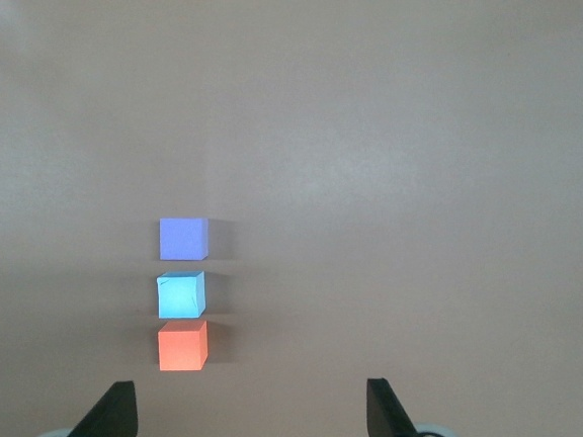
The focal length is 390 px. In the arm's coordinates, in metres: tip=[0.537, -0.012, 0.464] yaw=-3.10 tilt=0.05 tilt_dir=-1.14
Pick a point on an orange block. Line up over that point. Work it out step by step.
Orange block: at (184, 336)
Going straight down, the gripper lands at: (273, 260)
Error right in the picture ≈ -0.131 m
Error up in the picture ≈ -0.105 m
Picture right, in the arm's axes = (cos(yaw), sin(yaw)) = (cos(-3.10), sin(-3.10)) = (-0.999, -0.042)
Picture up, in the arm's axes = (-sin(yaw), cos(yaw)) = (0.042, -0.999)
Move = error right · picture right + error up · picture up = -0.131 · (-0.999, -0.042) + (-0.105) · (0.042, -0.999) = (0.126, 0.110) m
Target = tip + move = (0.537, -0.012) + (0.126, 0.110) = (0.663, 0.098) m
Distance to move = √(0.126² + 0.110²) = 0.167 m
Lined up to begin with (within 0.02 m)? 0.167 ≥ 0.02, so no
